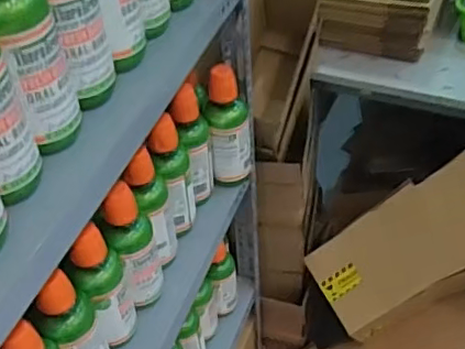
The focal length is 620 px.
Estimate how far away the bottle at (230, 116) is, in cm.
93.5
